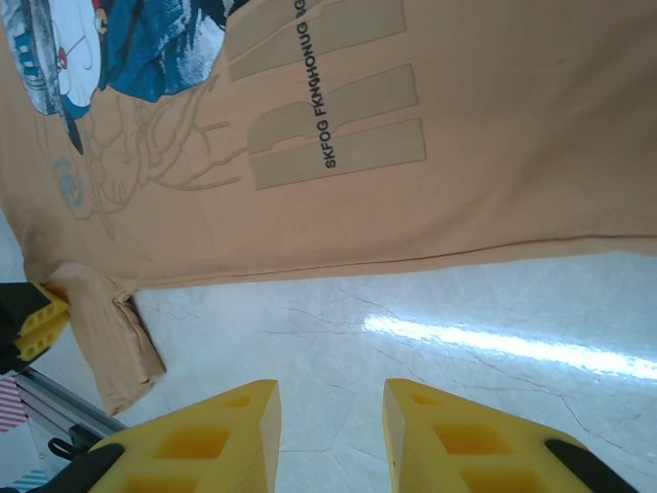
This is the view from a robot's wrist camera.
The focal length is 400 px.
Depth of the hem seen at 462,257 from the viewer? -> Estimated at 16.5 cm.
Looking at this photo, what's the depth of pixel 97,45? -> It's 27.4 cm away.
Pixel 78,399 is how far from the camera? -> It's 49.5 cm away.
